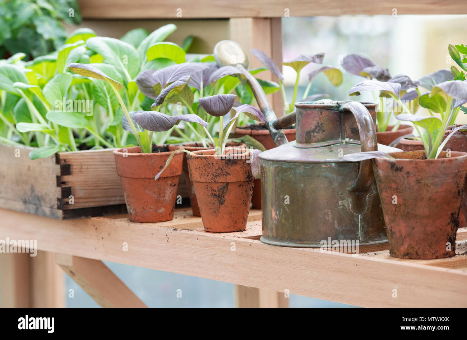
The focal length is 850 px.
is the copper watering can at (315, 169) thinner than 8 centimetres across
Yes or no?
no

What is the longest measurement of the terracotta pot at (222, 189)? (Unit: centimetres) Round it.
~11 centimetres

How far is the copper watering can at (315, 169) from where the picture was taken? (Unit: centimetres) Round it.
~101 centimetres

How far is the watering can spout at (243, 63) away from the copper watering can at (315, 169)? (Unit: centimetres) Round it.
~35 centimetres

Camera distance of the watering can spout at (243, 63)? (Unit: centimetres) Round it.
~131 centimetres

